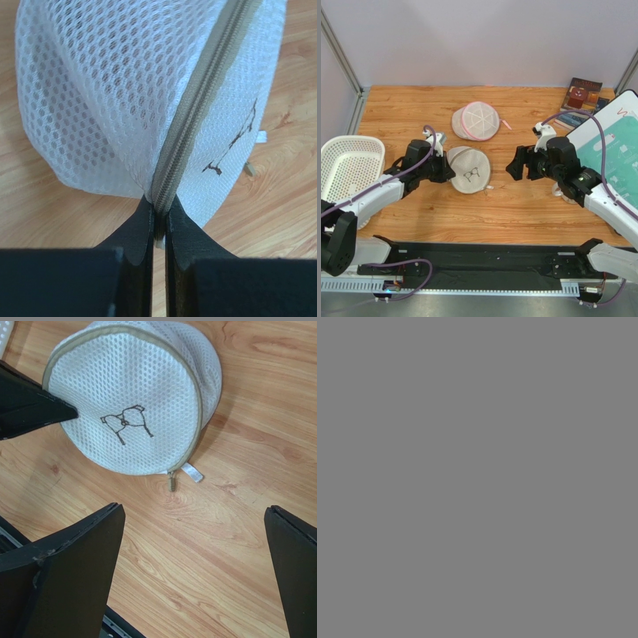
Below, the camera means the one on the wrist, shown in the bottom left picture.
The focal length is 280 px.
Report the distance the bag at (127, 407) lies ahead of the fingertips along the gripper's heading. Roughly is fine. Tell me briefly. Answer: The axial distance from the jaws to the bag at (127, 407) is 15 centimetres.
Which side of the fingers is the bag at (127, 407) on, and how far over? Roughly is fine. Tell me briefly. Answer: Taken left-right from the claw, the bag at (127, 407) is located 7 centimetres left.
